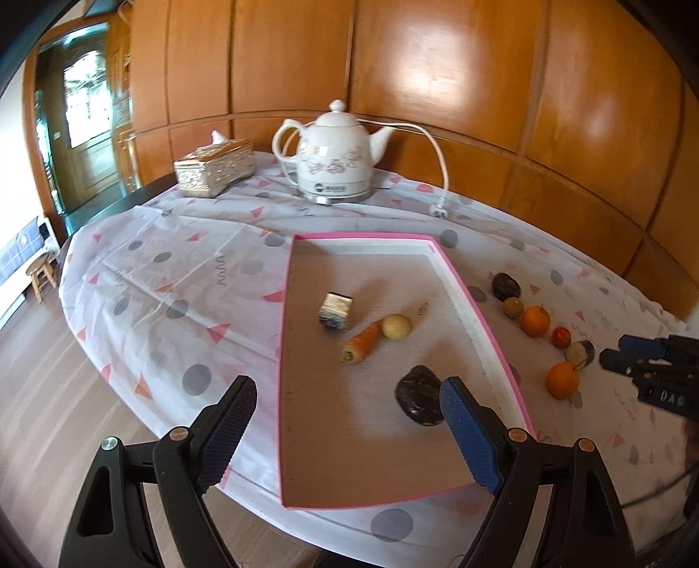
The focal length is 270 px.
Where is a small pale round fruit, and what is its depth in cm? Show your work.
Position in the image: (396, 327)
Edge pixels: (381, 328), (412, 325)
Span in the image = √((412 - 381)² + (328 - 325)²) = 31 px
Actual span ≈ 2.9 cm
Distance = focal length · actual span / span in the image = 270 · 2.9 / 31 = 25.3 cm
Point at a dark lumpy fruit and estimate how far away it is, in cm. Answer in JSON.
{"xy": [420, 394], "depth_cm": 18.2}
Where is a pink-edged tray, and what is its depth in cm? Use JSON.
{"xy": [459, 284], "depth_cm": 28.2}
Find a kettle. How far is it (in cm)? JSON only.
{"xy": [336, 153], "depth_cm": 41.4}
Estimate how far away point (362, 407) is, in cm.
20.3
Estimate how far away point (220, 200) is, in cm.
47.6
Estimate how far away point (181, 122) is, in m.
0.660
